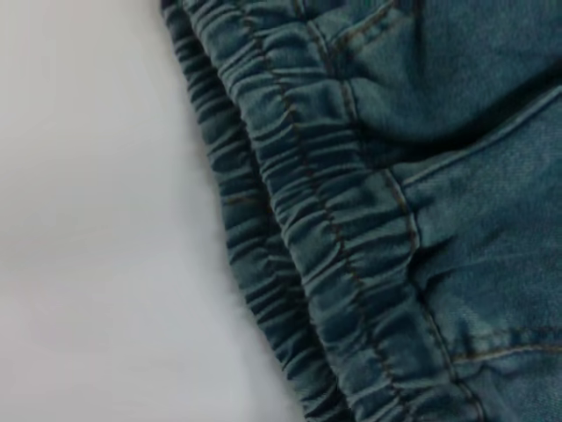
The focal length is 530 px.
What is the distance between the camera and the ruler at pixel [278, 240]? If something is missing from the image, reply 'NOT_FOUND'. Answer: NOT_FOUND
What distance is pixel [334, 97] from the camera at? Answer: Estimated at 18.6 cm.
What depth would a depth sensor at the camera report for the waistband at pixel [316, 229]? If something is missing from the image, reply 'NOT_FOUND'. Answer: Roughly 17.4 cm from the viewpoint.
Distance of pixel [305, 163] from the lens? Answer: That's 18.3 cm.
